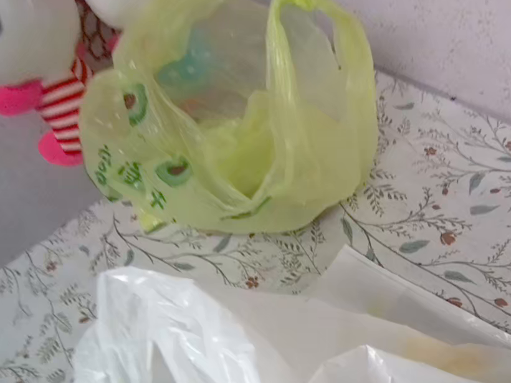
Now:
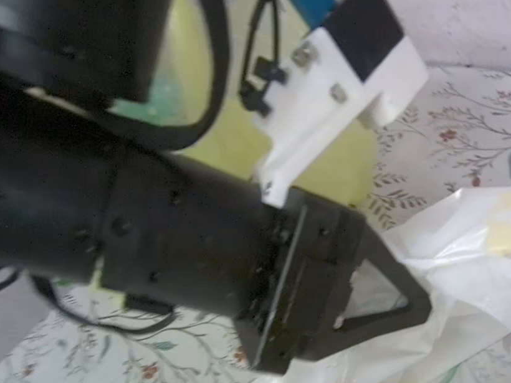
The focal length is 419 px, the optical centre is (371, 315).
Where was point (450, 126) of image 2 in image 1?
[433, 144]
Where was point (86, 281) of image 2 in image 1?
moved
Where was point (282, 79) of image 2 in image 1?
moved
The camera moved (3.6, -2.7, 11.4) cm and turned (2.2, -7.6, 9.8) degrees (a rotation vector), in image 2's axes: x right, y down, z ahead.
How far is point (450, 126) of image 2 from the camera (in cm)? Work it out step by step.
Match in image 1: (433, 144)
Lens distortion: small, but non-square pixels can throw off triangulation
Depth ≈ 37.8 cm
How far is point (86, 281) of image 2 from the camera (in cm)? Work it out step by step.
Match in image 1: it moved, so can't triangulate
Depth ≈ 14.5 cm
